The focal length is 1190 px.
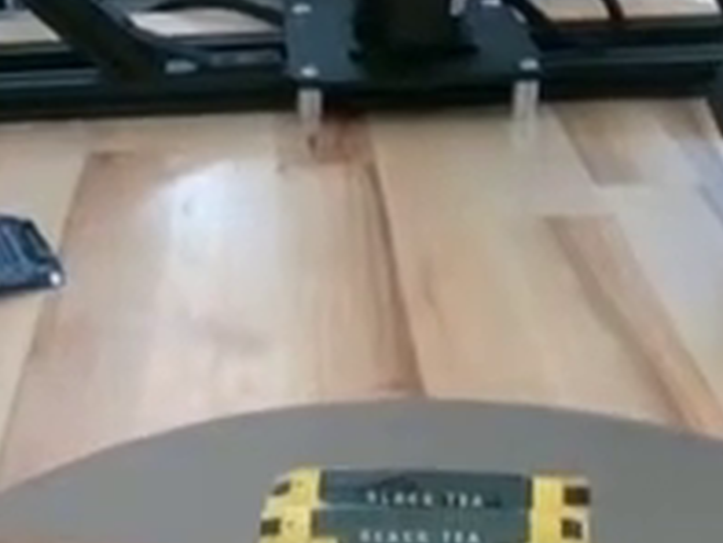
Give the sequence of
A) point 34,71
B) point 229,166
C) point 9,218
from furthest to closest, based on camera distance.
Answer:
1. point 34,71
2. point 229,166
3. point 9,218

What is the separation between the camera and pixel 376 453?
1.214 feet

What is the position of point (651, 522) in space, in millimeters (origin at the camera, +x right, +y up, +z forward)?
(81, -72, 344)

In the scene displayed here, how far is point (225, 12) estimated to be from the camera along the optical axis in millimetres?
760

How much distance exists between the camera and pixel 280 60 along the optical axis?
0.629 metres

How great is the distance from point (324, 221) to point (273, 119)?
12.3 centimetres

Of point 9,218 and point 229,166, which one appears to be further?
point 229,166

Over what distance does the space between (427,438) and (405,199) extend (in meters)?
0.178

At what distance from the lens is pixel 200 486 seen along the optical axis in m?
0.353

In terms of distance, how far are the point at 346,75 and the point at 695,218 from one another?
0.187 meters

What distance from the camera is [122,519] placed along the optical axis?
0.338 meters

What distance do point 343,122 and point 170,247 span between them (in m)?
0.153

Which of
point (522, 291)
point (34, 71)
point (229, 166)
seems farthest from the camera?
point (34, 71)

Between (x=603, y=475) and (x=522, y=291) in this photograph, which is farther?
(x=522, y=291)

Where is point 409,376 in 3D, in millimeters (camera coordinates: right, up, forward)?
(15, -36, 412)

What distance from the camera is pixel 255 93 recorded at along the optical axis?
2.051 ft

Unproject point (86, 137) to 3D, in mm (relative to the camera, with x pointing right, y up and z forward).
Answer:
(-139, 67, 598)

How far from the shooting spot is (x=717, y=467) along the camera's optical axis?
0.368 metres

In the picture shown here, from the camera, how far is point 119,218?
51.8 cm

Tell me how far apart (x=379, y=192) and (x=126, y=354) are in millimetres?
164

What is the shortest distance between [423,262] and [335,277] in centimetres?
3.7

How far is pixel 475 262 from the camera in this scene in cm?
48.6
